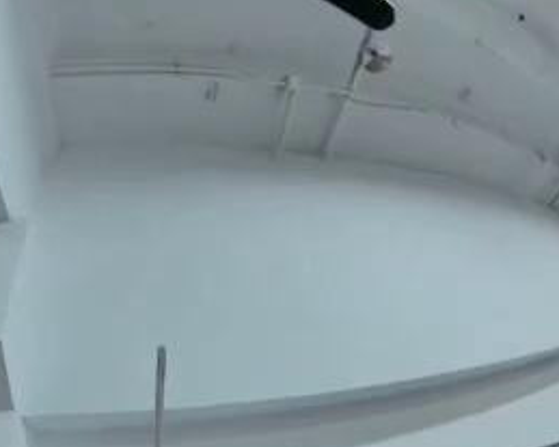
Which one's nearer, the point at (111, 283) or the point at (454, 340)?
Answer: The point at (111, 283), I think.
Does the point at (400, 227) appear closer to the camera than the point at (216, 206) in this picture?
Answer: no
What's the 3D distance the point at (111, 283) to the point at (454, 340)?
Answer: Just about 4.6 feet.
